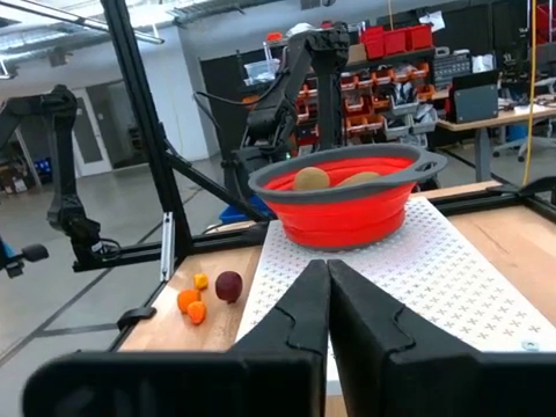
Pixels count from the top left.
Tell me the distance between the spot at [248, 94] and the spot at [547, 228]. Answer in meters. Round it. 2.77 meters.
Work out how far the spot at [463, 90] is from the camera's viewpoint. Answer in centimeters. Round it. 224 centimeters.
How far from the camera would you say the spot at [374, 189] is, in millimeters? 343 millimeters.
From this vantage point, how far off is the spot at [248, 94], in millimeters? 3124 millimeters.
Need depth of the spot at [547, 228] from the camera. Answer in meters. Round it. 0.63 meters.
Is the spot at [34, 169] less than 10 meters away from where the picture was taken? Yes.
